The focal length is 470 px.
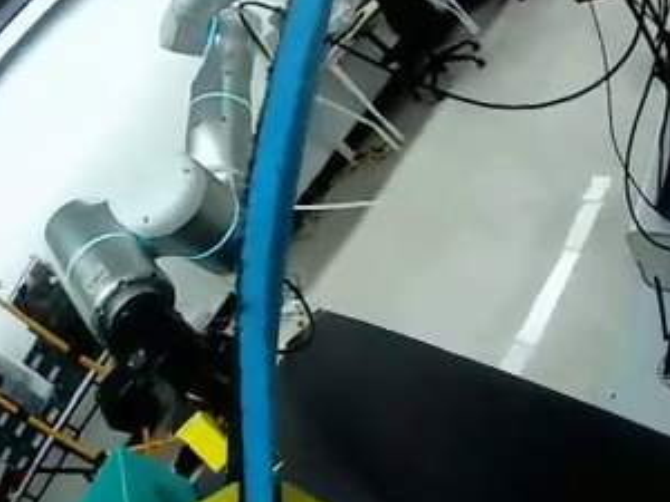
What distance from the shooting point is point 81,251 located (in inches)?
17.15

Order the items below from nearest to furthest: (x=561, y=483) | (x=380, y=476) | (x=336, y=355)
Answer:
(x=561, y=483)
(x=380, y=476)
(x=336, y=355)

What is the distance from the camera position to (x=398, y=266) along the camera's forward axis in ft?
7.378

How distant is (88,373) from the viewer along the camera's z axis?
251.2cm

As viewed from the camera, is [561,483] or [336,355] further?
[336,355]

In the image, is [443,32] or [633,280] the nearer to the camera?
[633,280]

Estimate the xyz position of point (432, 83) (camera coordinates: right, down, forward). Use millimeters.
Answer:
(725, -1209, 3206)

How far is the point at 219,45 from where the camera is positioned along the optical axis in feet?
2.230

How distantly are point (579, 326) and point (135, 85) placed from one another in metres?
2.941

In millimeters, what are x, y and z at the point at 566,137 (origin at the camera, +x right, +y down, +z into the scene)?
(1043, -532, 1891)

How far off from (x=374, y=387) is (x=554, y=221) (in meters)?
1.348

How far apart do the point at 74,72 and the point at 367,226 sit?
7.234 feet

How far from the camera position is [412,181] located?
2.716 meters

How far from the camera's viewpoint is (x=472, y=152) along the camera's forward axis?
2.410 meters

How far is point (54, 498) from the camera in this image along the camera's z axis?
9.100 ft

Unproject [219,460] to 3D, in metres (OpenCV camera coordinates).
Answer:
(-0.076, 0.143, 0.291)

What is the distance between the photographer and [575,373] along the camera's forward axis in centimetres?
119.0

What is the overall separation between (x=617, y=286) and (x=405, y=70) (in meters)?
2.828

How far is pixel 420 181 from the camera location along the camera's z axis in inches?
103.14

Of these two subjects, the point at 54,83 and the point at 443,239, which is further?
the point at 54,83

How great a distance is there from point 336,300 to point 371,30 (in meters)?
1.977

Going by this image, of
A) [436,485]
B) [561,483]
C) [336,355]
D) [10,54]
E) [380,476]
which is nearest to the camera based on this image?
[561,483]

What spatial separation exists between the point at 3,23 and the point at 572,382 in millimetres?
3448
